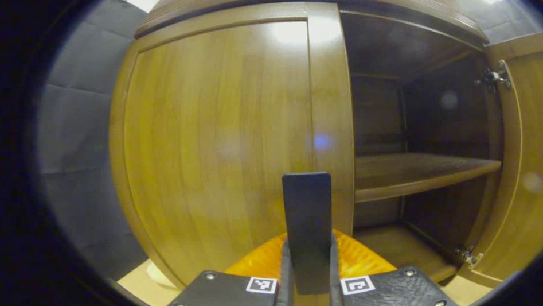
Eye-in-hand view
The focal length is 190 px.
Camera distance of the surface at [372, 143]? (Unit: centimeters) 40.1 centimeters.
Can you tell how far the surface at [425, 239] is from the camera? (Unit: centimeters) 26.6 centimeters.
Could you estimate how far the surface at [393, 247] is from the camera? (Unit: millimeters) 290 millimeters.
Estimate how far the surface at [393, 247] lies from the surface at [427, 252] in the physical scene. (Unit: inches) 3.3 inches.
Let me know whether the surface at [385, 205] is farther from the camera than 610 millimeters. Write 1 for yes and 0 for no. 0
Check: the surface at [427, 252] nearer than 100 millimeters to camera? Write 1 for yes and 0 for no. 0
